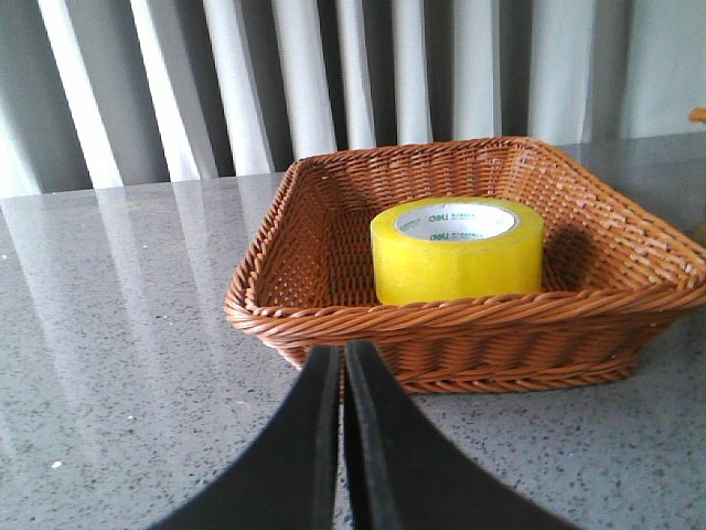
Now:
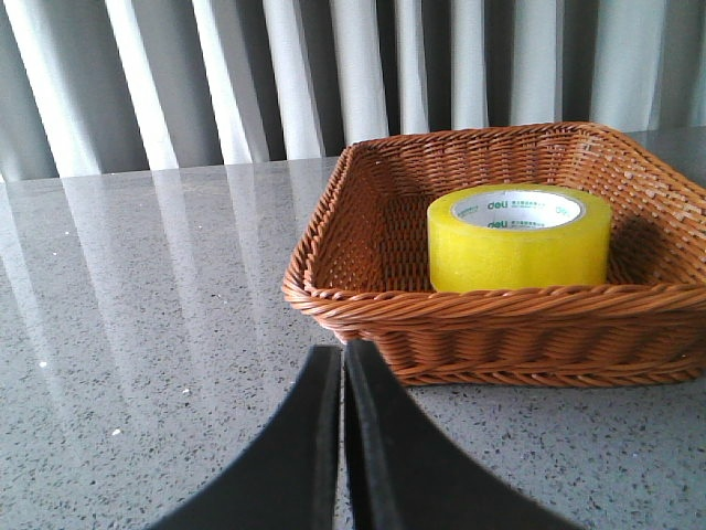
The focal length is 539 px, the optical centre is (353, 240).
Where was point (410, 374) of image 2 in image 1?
hidden
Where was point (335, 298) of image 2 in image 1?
[277, 316]
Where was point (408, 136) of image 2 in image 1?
[354, 151]
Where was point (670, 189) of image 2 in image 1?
[597, 199]
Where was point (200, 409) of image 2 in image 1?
[144, 435]
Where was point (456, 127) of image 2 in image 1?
[401, 140]
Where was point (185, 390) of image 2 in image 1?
[129, 416]
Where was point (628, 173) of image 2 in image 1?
[560, 185]
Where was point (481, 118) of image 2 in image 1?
[425, 132]
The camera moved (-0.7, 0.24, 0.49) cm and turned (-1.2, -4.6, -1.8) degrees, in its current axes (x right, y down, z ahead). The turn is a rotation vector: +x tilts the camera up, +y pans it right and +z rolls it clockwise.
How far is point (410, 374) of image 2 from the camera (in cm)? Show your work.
Same point in image 1: hidden, so can't triangulate
Depth by eye ~ 28.2 cm
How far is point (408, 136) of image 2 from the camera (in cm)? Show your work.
Same point in image 1: (354, 151)
Lens distortion: small
Without the rotation = (354, 151) rotated by (1.2, 4.6, 1.8) degrees = (400, 140)
Parallax in x = 400 - 408 = -8 px, too small to triangulate
Depth by eye ~ 53.3 cm
